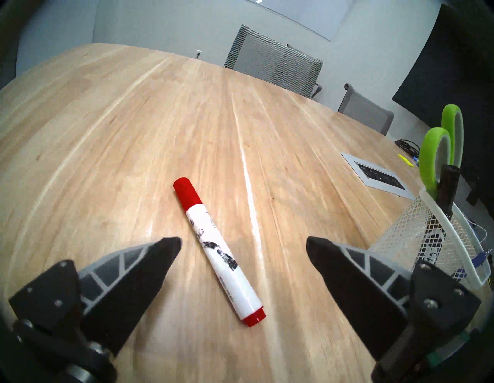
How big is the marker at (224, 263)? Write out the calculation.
Actual size ≈ 13.3 cm
Edge pixels: (179, 178), (256, 323)
Apparent size = √((256 − 179)² + (323 − 178)²) = 164 px
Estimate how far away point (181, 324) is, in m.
0.11
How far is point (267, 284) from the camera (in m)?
0.15
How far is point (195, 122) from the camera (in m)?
0.29
